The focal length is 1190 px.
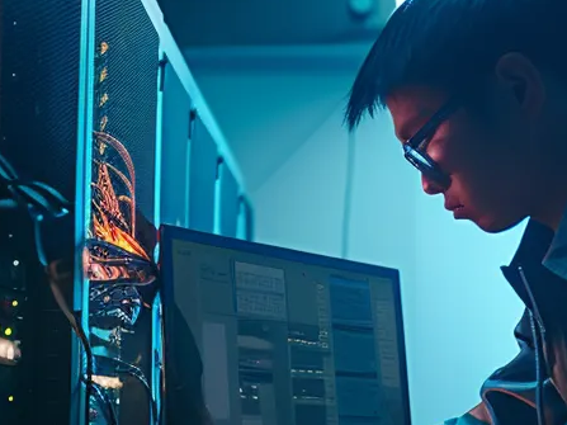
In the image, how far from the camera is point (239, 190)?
11.9ft

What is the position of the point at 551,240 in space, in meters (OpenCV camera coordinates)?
(0.31, 0.03, 1.36)

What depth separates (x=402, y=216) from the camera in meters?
4.00

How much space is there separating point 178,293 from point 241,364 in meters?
0.15

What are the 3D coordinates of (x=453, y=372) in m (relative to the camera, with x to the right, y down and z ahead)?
(0.56, 0.52, 3.85)

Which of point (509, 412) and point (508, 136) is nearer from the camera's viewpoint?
point (508, 136)

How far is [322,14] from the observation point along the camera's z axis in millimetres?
4245

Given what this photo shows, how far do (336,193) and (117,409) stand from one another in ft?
7.84

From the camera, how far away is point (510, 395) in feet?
4.97

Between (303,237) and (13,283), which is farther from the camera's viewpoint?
(303,237)

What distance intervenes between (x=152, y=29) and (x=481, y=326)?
7.01 feet

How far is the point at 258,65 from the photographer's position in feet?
13.9

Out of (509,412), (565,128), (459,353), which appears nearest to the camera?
(565,128)

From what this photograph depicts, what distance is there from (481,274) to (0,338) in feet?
9.19

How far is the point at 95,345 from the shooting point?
5.00 ft

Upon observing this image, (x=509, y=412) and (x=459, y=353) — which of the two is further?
(x=459, y=353)

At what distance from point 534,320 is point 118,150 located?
0.70 metres

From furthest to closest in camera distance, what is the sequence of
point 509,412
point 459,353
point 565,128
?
point 459,353, point 509,412, point 565,128

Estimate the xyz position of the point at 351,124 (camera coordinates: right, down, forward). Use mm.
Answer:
(81, -102, 1402)

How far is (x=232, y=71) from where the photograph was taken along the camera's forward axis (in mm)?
4251

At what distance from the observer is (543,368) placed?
4.36 feet

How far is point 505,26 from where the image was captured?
124cm

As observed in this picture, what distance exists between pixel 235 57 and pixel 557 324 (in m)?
3.09
